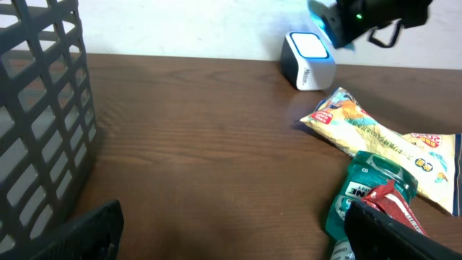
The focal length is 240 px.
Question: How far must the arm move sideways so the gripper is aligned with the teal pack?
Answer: right: 16.9 cm

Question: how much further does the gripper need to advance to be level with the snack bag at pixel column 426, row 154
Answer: 18.2 cm

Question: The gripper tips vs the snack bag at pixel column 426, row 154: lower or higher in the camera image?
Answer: lower

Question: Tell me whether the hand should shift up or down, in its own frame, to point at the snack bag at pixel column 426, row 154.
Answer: down

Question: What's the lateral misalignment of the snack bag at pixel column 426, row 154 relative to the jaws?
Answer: right: 24.7 cm

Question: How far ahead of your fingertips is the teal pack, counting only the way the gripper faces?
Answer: 15.9 cm

